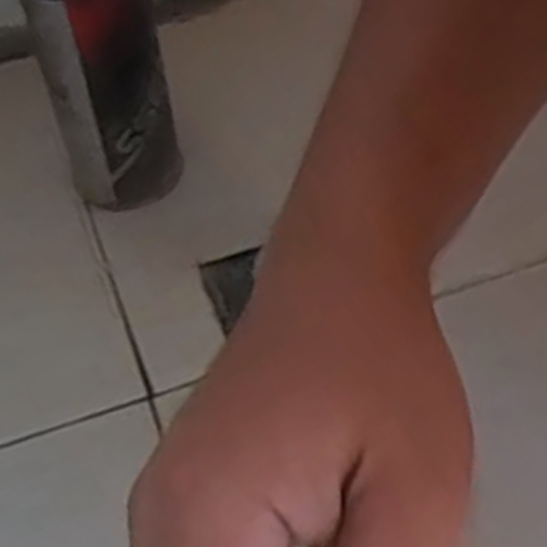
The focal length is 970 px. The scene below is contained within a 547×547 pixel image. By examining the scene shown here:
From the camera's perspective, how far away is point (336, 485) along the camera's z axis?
0.22 metres

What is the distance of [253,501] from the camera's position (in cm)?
20.8

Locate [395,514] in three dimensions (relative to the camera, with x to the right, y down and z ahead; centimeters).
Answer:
(2.6, 5.2, 21.5)

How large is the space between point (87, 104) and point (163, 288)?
107 mm

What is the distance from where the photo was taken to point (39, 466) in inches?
18.27

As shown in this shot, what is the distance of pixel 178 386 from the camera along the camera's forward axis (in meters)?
0.49

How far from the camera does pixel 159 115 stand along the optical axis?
20.42 inches

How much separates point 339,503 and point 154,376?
0.913 ft

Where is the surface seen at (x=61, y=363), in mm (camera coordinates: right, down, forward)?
(-111, 47, 505)

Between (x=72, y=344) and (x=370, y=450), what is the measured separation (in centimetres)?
32.4

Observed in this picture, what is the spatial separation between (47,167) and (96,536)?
251 millimetres

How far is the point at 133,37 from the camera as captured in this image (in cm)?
46.5

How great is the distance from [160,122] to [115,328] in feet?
0.38

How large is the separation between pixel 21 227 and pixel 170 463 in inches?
14.91

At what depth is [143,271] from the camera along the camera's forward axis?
1.736 ft

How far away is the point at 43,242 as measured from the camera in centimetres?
56.5

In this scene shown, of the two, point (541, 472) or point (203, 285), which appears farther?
point (203, 285)

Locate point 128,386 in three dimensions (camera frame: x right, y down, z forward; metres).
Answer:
(-0.072, 0.056, 0.485)

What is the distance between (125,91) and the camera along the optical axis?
1.606 feet

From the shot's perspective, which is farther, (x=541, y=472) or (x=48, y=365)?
(x=48, y=365)
